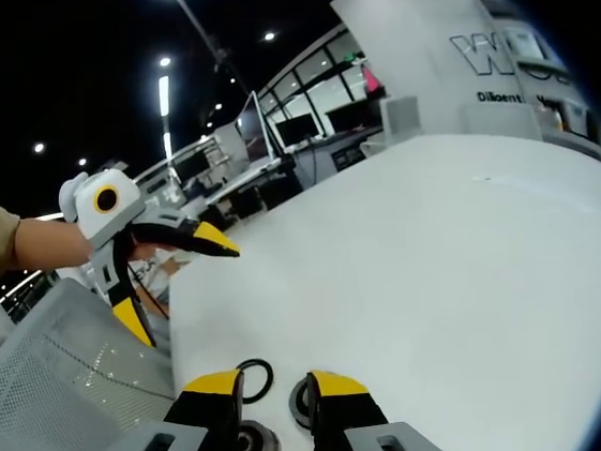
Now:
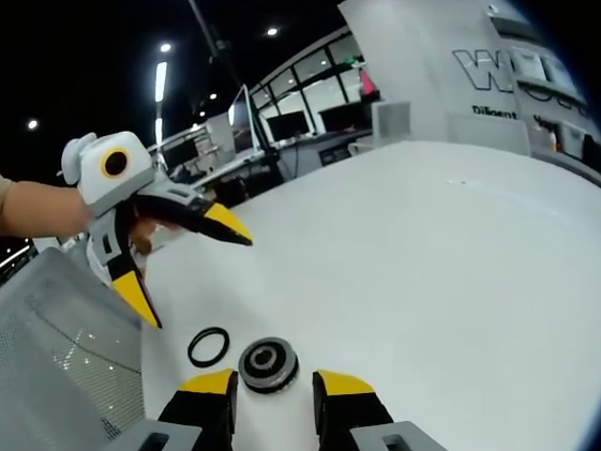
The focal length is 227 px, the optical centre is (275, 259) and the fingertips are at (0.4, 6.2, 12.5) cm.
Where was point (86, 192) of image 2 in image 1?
[84, 228]
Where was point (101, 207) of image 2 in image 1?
[99, 240]
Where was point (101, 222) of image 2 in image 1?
[100, 253]
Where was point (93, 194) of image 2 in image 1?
[91, 229]
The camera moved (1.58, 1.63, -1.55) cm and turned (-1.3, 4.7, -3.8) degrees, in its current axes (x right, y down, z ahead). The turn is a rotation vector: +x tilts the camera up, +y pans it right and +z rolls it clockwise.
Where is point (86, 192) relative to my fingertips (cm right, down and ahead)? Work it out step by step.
In image 1: (84, 228)
Lens distortion: too large to triangulate
Estimated depth: about 14.2 cm
Right of the camera: about -16.7 cm
Down from the camera: about -5.9 cm
Offset = (right, down, depth) - fingertips = (-16.7, -5.9, 14.2) - (0.4, 6.2, 12.5) = (-17.1, -12.1, 1.7) cm
Between the fingers? no
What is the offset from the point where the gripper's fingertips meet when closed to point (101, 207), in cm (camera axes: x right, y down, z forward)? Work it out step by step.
In image 1: (99, 240)
Lens distortion: too large to triangulate
Estimated depth: about 16.2 cm
Right of the camera: about -16.3 cm
Down from the camera: about -4.9 cm
Offset = (right, down, depth) - fingertips = (-16.3, -4.9, 16.2) - (0.4, 6.2, 12.5) = (-16.7, -11.1, 3.7) cm
Between the fingers? no
